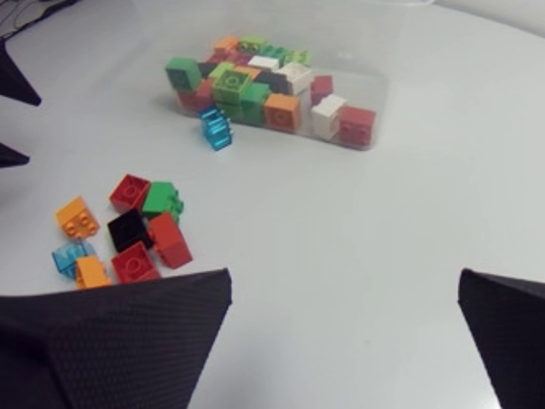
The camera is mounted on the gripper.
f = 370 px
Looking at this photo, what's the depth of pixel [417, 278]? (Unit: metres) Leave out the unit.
0.267
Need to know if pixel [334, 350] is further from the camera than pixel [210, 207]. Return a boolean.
false
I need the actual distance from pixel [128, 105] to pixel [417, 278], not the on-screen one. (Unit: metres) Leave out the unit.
0.395
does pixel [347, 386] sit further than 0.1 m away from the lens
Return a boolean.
true
